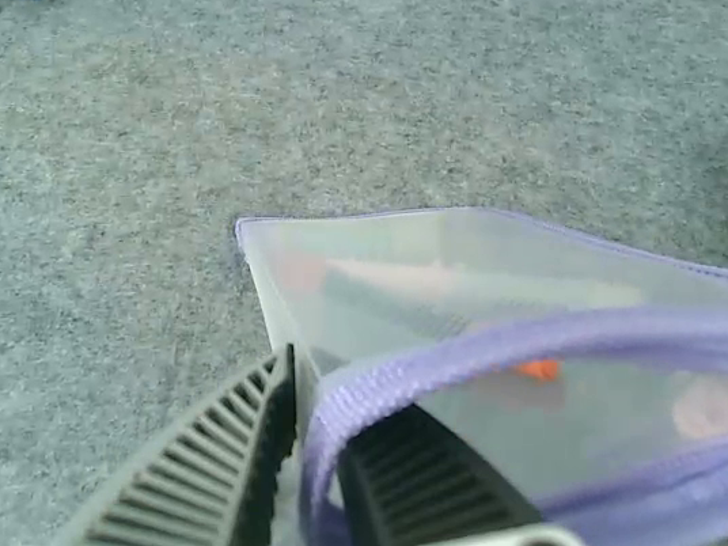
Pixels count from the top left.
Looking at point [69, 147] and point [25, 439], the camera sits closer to point [25, 439].
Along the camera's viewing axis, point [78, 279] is 0.28 m out.
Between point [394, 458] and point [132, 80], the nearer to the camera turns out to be point [394, 458].
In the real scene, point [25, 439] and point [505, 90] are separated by 0.29 m, point to point.
